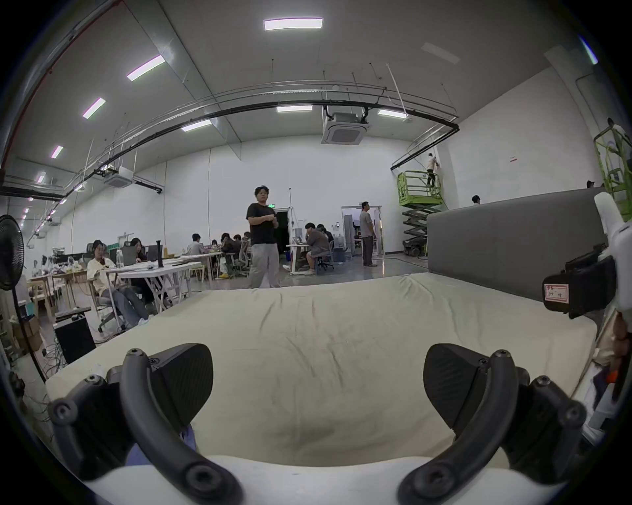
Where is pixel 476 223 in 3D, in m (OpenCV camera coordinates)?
(1.006, -0.184, 0.889)

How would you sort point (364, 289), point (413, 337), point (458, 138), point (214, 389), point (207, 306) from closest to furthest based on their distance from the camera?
point (214, 389) < point (413, 337) < point (207, 306) < point (364, 289) < point (458, 138)

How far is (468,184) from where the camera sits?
219.11 inches

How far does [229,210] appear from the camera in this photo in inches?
271.53

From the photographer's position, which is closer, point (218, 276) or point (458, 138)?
point (218, 276)

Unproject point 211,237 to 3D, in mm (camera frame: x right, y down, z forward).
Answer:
(-4266, -645, 6886)

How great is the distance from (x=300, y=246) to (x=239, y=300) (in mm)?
3462

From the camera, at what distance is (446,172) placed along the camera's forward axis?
20.371 feet

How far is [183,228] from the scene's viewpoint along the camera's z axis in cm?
673.2

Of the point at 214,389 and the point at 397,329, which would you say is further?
the point at 397,329

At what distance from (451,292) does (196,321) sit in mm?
1376

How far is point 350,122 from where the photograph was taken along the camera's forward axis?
3.41 meters

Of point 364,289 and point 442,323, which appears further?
point 364,289

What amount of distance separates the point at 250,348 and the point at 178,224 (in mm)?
8580

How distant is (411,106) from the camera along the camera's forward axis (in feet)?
14.10

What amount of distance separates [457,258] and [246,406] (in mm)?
1446

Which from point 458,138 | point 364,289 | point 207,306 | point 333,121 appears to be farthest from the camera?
point 458,138

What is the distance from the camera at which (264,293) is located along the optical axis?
4.191 ft

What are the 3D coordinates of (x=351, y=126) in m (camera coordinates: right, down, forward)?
(0.770, -2.822, 3.506)

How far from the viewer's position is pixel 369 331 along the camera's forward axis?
0.64 meters

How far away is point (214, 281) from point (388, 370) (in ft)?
15.58

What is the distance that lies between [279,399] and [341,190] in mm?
7562

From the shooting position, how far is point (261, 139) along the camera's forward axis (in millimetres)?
6807
